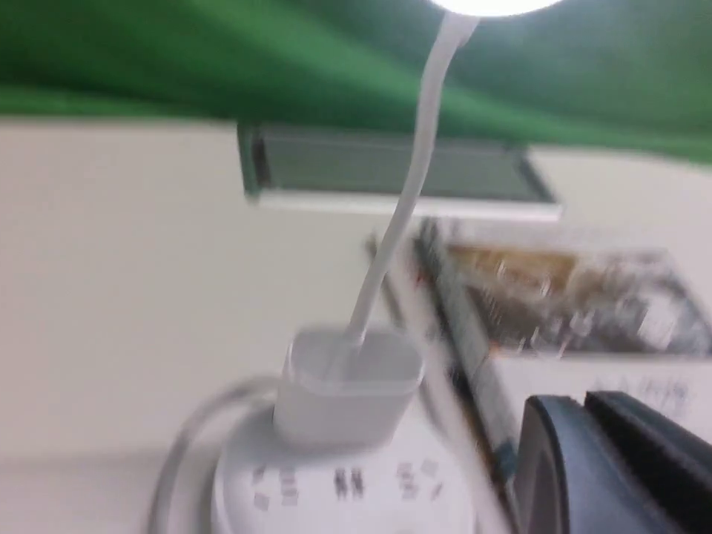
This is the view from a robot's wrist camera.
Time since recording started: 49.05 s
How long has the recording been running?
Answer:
49.05 s
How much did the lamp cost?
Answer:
The photo can't tell me that.
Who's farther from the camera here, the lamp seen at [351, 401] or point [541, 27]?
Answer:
point [541, 27]
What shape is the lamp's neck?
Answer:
Long, thin and slightly curved
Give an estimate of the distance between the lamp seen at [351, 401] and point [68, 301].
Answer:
19.7 cm
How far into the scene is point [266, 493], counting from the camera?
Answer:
31.6 cm
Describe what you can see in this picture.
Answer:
A white desk lamp with a thin bendy neck stands on a pale surface, with its bright head cut off at the top edge. To the right there are some blurry items, including one with a dark and brown picture on it, and a dark gripper shows in the lower right corner. Green material runs across the back.
